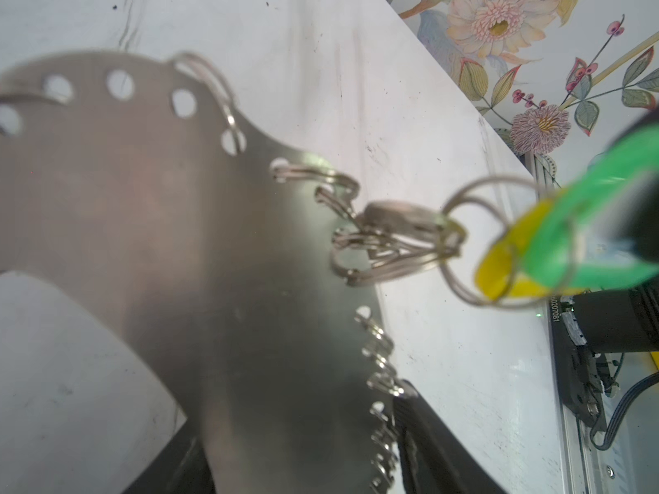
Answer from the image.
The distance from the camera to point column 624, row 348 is 310 mm.
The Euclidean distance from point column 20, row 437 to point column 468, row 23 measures 606 mm.
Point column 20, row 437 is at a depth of 87 mm.
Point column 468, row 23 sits 434 mm from the camera.
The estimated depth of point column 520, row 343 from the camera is 285 mm.
